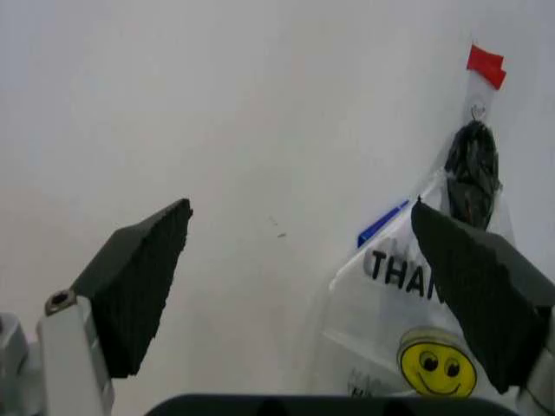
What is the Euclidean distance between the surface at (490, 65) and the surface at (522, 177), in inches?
approx. 5.4 in
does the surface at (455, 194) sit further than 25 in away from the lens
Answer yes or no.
no
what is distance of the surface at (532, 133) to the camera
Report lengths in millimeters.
approx. 407 mm
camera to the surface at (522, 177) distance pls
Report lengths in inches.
approx. 16.4 in
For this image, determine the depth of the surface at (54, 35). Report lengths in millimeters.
approx. 334 mm
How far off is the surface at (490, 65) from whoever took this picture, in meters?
approx. 0.389 m
